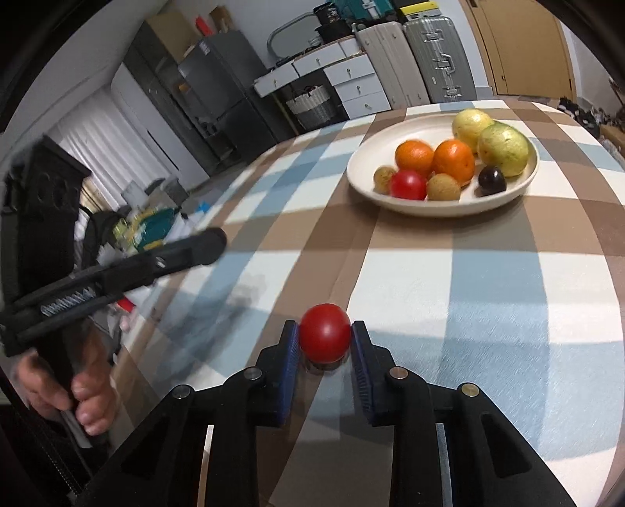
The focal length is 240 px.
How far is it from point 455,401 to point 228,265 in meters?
0.263

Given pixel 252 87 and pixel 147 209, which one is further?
pixel 252 87

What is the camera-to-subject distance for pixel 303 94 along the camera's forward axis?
1561 millimetres

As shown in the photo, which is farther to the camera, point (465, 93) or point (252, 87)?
point (252, 87)

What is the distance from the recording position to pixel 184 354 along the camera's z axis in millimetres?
206

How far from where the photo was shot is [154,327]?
272 millimetres

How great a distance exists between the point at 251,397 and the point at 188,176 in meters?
3.501

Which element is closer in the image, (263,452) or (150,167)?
(263,452)

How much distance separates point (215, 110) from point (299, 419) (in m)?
2.479

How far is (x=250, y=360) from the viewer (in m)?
0.166

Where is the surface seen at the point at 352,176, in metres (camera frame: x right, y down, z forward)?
(0.027, -0.089, 0.213)

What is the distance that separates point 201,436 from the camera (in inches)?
2.21

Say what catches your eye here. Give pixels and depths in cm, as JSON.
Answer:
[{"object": "red tomato", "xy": [324, 339], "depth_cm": 10.8}, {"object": "checked bench", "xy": [488, 273], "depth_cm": 12.4}, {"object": "cream bowl", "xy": [363, 172], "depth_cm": 23.1}]

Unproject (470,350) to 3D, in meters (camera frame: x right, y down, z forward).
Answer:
(0.077, 0.042, 0.105)

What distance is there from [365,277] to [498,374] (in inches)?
4.33

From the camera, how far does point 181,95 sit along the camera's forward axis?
5.476ft

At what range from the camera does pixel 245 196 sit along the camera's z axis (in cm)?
39.2

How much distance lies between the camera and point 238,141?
6.569 ft
